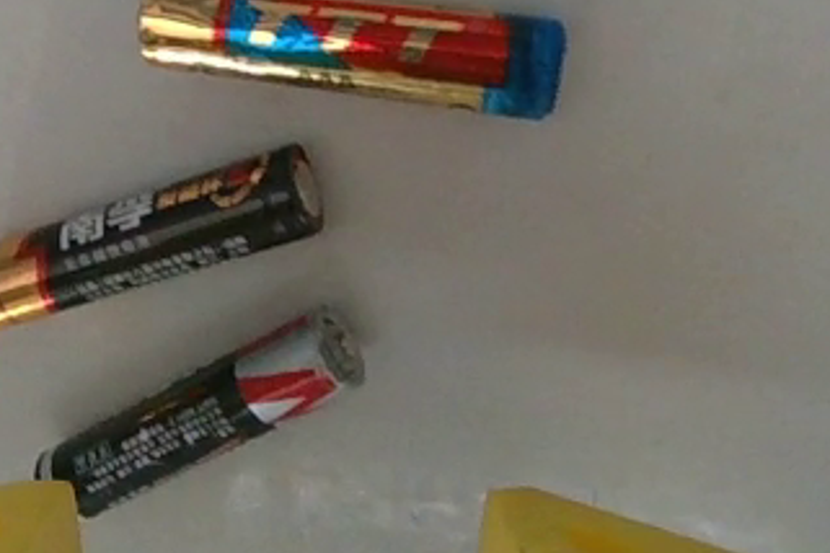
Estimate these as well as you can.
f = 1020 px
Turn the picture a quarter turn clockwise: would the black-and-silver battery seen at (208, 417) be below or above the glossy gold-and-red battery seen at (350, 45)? above
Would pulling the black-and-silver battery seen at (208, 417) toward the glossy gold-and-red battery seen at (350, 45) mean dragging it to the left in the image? no
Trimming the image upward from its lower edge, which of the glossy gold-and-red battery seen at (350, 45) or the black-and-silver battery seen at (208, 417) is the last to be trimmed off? the glossy gold-and-red battery
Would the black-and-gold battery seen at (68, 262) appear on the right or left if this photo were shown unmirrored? left
